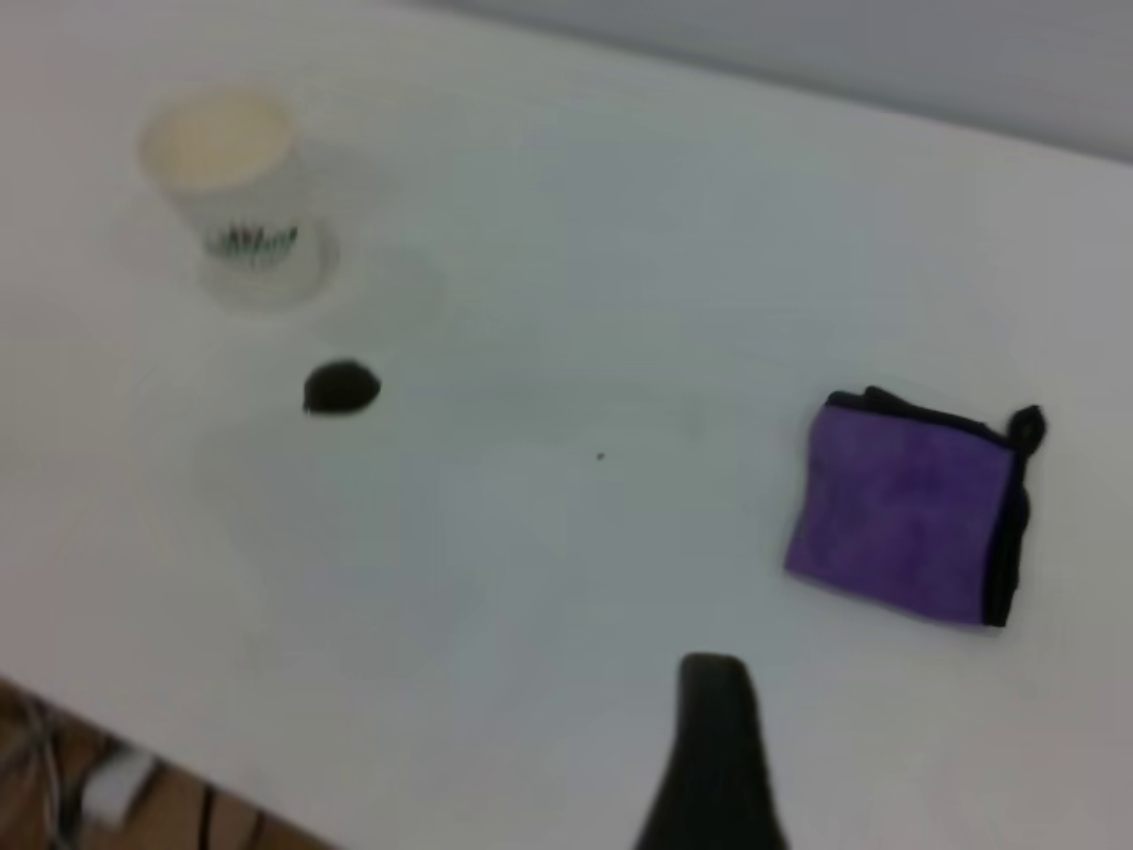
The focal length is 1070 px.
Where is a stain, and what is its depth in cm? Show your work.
Location: (340, 388)
Endpoints: (303, 386), (381, 386)
Apparent size = 381 − 303 = 78 px
Physical size ≈ 4.7 cm
Distance = focal length × physical size ÷ apparent size = 1070 × 4.7 ÷ 78 = 64.5 cm
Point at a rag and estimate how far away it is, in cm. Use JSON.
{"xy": [907, 510], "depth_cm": 55.7}
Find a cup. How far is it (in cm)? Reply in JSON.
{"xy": [236, 193], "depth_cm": 59.2}
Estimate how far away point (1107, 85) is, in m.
0.68
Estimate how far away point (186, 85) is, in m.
0.81
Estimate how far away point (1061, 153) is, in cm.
70.9
